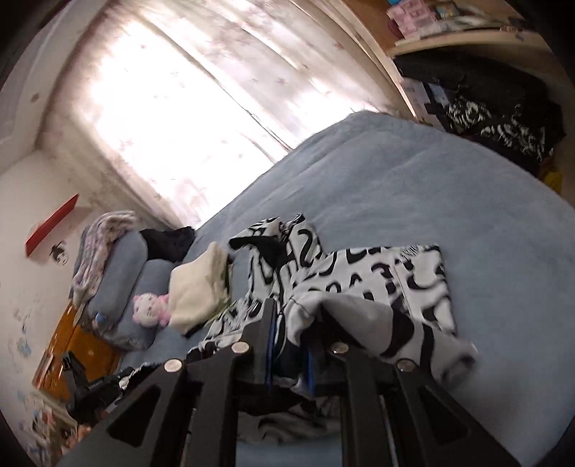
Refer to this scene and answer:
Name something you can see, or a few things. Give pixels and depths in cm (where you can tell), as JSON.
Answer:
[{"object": "bed", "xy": [449, 187], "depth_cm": 32.9}, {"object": "curtained window", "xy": [180, 108]}]

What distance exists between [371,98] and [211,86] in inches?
32.75

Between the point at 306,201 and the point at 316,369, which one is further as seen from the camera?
the point at 306,201

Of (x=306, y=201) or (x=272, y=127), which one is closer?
(x=306, y=201)

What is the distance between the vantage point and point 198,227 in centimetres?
142.1

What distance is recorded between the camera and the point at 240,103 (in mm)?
971

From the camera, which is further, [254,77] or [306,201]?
[254,77]

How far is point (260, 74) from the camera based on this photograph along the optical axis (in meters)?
0.865

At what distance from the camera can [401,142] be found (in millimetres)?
524

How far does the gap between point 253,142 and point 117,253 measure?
96.1 centimetres

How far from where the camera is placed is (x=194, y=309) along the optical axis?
23.86 inches

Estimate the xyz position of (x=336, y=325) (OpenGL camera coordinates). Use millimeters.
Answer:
(22, -35, -94)

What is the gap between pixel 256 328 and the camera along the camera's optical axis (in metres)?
0.091

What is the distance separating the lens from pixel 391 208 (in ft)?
1.352

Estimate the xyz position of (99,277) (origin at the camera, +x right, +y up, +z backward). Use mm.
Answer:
(-906, -144, -766)

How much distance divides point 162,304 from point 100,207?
1062mm

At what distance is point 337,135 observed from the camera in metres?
0.834

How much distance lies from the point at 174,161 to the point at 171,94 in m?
0.427
